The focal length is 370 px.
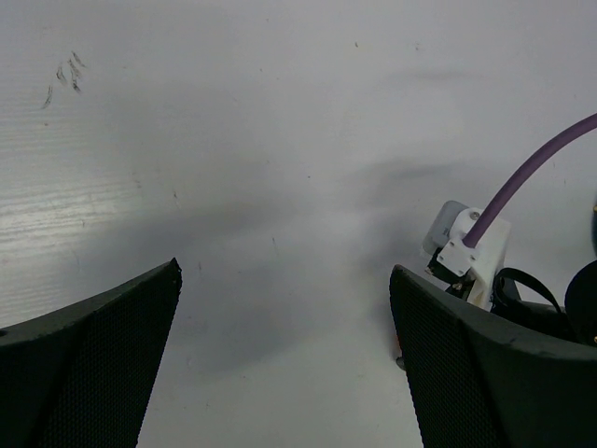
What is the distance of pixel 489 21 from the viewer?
0.44 m

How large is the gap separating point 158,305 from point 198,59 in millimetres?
218

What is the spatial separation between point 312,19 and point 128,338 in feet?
1.04

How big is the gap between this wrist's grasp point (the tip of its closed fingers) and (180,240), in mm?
145

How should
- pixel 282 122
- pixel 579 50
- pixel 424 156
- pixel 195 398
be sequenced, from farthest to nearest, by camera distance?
pixel 579 50, pixel 424 156, pixel 282 122, pixel 195 398

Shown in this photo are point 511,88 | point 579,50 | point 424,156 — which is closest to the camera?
point 424,156

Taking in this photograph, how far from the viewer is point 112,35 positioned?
0.25 metres

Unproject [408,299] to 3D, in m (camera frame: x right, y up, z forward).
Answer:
(0.037, -0.025, 0.123)

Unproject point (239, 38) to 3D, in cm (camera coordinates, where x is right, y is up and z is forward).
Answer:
(-4.7, 15.2, 29.3)

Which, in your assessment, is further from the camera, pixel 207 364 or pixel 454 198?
pixel 454 198

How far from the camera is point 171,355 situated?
0.27 m

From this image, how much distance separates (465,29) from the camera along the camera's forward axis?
42.1 cm

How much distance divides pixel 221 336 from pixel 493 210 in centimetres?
21.4

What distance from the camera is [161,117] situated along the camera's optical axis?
26.5 cm

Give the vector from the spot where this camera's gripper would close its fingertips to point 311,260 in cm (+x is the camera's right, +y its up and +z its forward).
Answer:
(1.8, -1.3, 17.1)

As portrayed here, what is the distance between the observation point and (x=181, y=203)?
0.27 metres

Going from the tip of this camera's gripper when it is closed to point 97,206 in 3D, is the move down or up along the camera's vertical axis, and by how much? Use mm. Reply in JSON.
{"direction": "up", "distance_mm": 31}

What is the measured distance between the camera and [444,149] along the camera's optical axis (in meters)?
0.40

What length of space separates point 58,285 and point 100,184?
2.78 inches

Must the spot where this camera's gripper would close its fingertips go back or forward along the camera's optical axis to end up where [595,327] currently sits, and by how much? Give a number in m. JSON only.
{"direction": "forward", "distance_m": 0.019}

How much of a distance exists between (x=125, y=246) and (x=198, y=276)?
56mm

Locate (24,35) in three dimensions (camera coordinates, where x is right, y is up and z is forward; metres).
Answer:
(-0.171, 0.120, 0.227)

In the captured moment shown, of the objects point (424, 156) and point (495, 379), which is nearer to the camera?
point (495, 379)

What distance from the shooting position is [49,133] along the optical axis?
0.23 metres

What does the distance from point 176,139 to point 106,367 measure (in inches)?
8.11

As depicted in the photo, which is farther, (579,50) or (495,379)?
(579,50)

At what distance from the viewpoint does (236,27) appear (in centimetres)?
29.2
